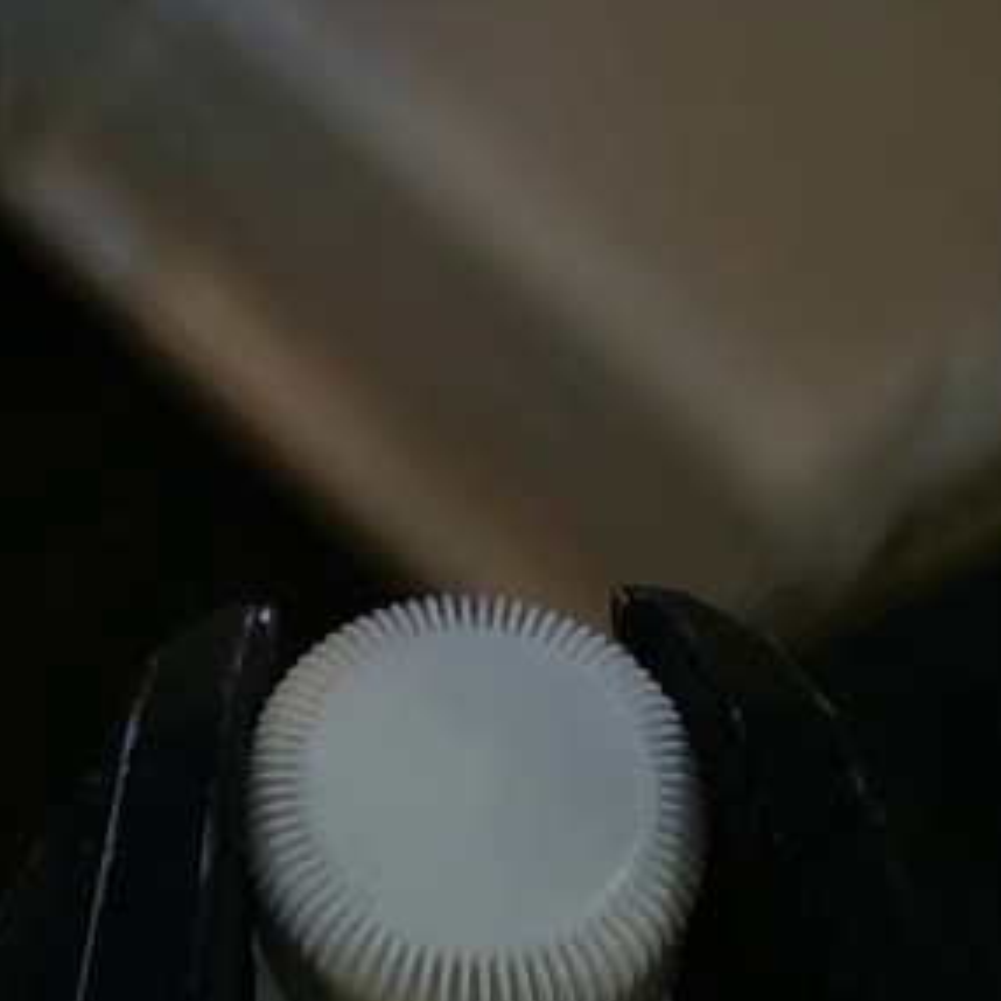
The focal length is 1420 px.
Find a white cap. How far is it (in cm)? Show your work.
Position in the image: (470, 771)
Edges: (253, 854), (698, 854)
Size in the image = 698 - 253 = 445 px
True size ≈ 2.5 cm
Depth = focal length * true size / size in the image = 1420 * 2.5 / 445 = 8.0 cm
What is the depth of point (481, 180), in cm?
57.2
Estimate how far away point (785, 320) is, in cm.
50.8
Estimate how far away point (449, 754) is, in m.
0.08
